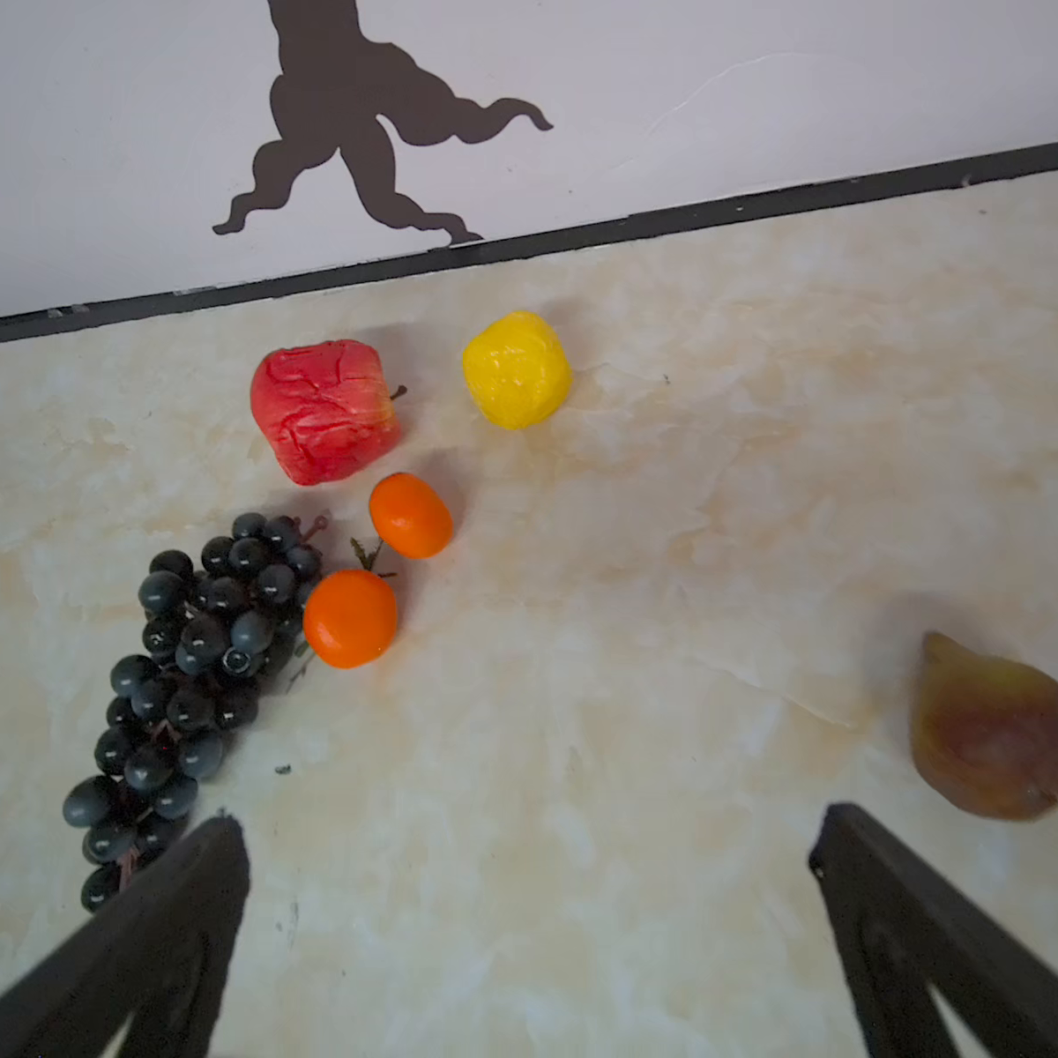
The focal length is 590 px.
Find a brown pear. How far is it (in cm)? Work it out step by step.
Position in the image: (995, 733)
Edges: (966, 811), (1021, 663)
Span in the image = √((1021 - 966)² + (811 - 663)²) = 158 px
True span ≈ 4.9 cm
Depth = focal length · true span / span in the image = 590 · 4.9 / 158 = 18.3 cm
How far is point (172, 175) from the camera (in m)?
0.40
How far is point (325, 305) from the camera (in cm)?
40.6
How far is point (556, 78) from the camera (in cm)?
34.2
